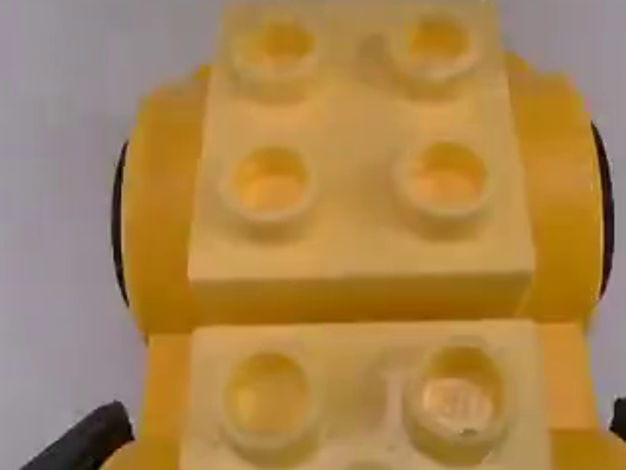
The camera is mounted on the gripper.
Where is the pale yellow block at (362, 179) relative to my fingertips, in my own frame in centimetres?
0.1 cm to the left, 4.2 cm up and 1.0 cm back in the hand's frame.
